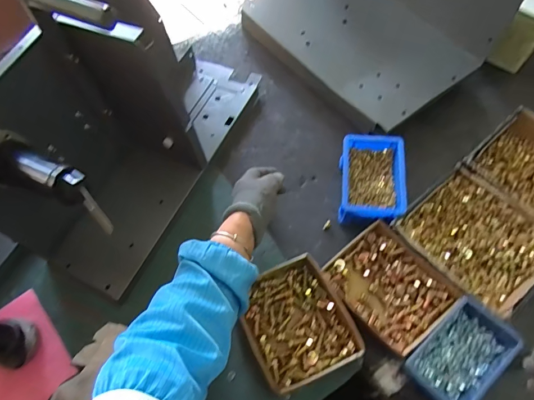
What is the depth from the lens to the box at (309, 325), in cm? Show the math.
Opposite edges: (265, 271), (319, 378)
True span parallel to the image plane ≈ 18.1 cm
Span in the image = √((319 − 265)² + (378 − 271)²) = 120 px
Focal length ≈ 370 px
Distance from the camera = focal length × true span ÷ span in the image = 370 × 18.1 ÷ 120 = 55.8 cm
